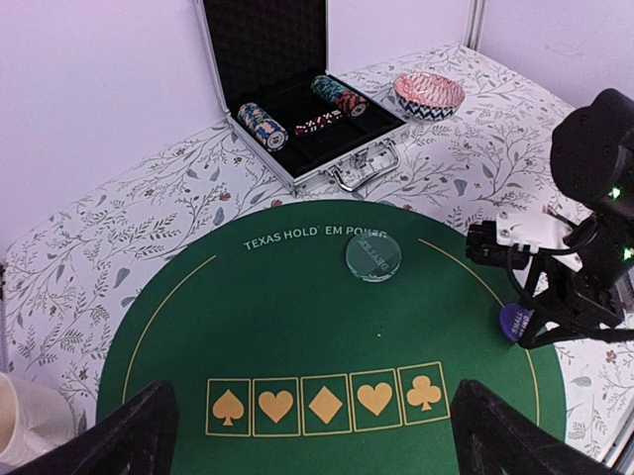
Please say if the metal case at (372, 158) is on the left or right of the tool. Answer: Confirmed: right.
Distance the end effector must still advance to draw even with the metal case in cm? Answer: Around 39.3 centimetres to go.
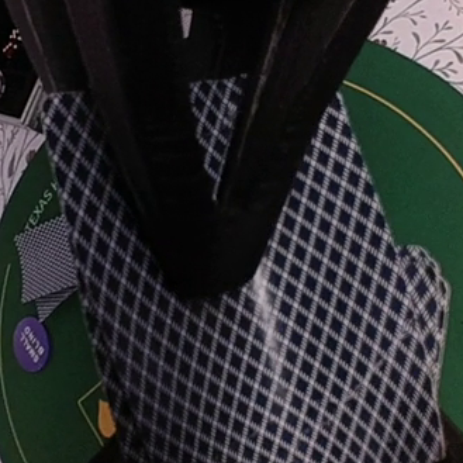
Please say if the purple disc is on the left or right of the tool. Answer: Confirmed: left.
Distance the end effector must still advance to draw even with the purple disc in cm? Answer: Around 19.8 centimetres to go.
